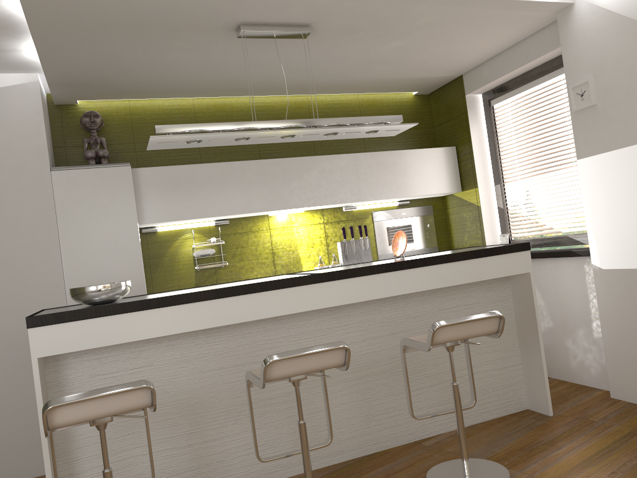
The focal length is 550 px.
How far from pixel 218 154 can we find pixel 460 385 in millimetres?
2718

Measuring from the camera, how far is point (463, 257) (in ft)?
11.2

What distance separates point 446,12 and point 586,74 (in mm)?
1024

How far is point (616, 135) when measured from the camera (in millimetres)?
3489

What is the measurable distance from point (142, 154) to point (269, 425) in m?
2.53

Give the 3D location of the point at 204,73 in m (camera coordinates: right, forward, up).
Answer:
(-0.84, 4.08, 1.22)

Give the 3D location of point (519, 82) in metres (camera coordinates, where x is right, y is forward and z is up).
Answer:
(1.67, 4.59, 1.30)

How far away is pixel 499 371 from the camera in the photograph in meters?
3.70

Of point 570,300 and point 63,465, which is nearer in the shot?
point 63,465

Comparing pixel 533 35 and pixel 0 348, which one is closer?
pixel 0 348

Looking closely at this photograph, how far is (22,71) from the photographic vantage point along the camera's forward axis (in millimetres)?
3803

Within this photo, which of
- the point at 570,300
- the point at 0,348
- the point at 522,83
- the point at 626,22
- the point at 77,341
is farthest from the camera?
the point at 522,83

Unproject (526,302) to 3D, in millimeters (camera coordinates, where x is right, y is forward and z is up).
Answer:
(1378, 3652, -418)

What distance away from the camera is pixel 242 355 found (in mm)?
3104

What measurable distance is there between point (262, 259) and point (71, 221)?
5.23 feet

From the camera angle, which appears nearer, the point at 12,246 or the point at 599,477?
the point at 599,477

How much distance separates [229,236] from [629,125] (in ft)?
10.1

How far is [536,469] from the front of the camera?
9.29 ft

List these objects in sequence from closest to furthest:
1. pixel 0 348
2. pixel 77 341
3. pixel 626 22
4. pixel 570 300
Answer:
1. pixel 77 341
2. pixel 626 22
3. pixel 0 348
4. pixel 570 300

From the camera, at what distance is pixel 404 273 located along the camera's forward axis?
129 inches

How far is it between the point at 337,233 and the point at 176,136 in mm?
2329

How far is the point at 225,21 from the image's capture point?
3242 millimetres

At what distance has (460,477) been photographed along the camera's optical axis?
2.84 meters
